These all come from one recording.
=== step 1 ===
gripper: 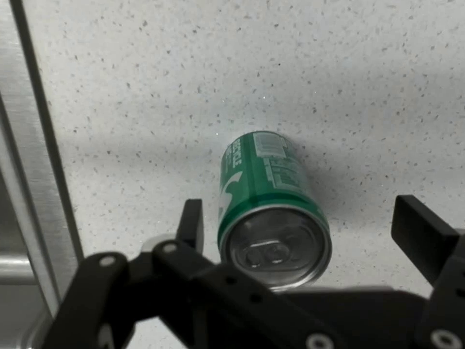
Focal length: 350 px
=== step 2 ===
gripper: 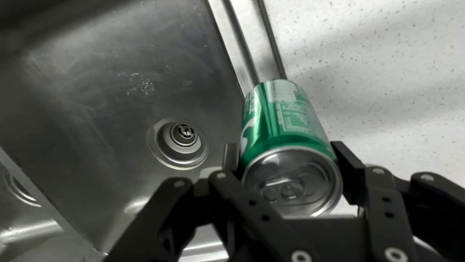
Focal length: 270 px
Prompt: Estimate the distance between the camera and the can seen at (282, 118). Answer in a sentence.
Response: The depth at the can seen at (282, 118) is 5.9 inches.

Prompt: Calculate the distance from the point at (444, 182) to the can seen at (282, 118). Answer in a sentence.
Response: From the point at (444, 182) to the can seen at (282, 118) it is 3.1 inches.

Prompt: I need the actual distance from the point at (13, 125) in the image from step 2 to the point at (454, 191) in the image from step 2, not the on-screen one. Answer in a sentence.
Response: The 3D distance between the point at (13, 125) in the image from step 2 and the point at (454, 191) in the image from step 2 comes to 20.4 inches.

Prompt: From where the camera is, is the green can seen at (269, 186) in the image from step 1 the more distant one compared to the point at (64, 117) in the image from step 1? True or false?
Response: False.

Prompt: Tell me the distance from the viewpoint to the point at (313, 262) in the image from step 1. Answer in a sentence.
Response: By my estimate, the point at (313, 262) in the image from step 1 is 6.9 inches from the camera.

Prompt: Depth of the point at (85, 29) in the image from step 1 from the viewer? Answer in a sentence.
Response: The z-distance from the camera to the point at (85, 29) in the image from step 1 is 8.7 inches.

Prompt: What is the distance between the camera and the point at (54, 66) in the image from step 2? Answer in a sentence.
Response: The point at (54, 66) in the image from step 2 sits 17.5 inches from the camera.

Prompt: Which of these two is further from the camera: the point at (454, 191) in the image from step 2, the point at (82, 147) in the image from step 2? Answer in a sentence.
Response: Between the point at (454, 191) in the image from step 2 and the point at (82, 147) in the image from step 2, the more distant from the lens is the point at (82, 147) in the image from step 2.

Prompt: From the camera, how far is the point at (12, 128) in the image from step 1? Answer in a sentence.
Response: The depth at the point at (12, 128) in the image from step 1 is 9.8 inches.

